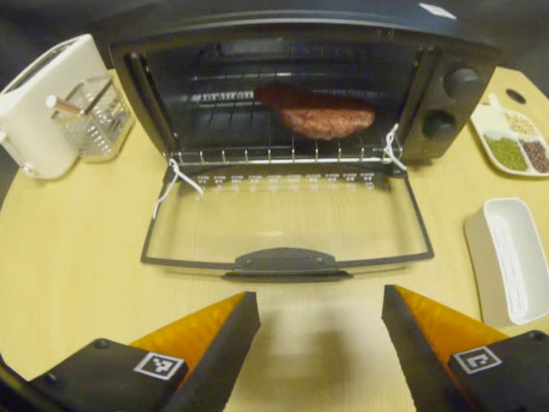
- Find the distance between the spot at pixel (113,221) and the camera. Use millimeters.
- 318 mm
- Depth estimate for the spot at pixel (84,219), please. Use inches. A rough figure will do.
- 13 in
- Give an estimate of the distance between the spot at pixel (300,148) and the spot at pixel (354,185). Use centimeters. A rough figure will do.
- 8 cm
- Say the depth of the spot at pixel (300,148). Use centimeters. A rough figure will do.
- 30 cm
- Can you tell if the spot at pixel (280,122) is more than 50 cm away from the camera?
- no
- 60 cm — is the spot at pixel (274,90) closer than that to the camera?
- yes
